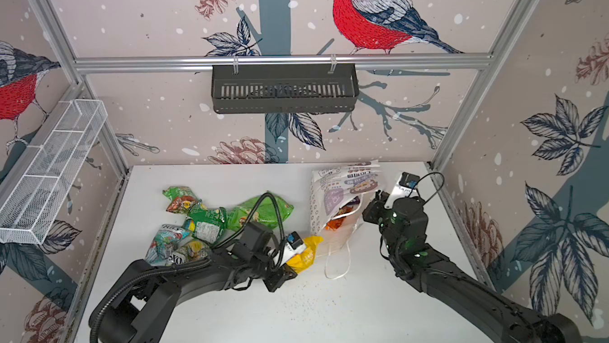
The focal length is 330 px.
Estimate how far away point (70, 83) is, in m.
0.957
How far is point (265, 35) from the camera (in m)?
0.923
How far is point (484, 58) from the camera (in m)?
0.928
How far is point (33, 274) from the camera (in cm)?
80.5
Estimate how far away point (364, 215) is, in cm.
77.1
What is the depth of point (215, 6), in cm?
85.9
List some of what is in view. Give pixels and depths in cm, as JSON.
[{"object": "green red snack pack", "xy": [182, 199], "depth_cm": 105.6}, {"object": "white wire mesh basket", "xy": [23, 219], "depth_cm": 70.0}, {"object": "aluminium frame crossbar", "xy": [81, 64], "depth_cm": 93.4}]
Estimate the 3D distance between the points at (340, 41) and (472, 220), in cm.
70.2
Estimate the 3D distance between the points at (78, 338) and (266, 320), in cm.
48.8
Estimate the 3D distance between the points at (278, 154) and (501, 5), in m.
0.759
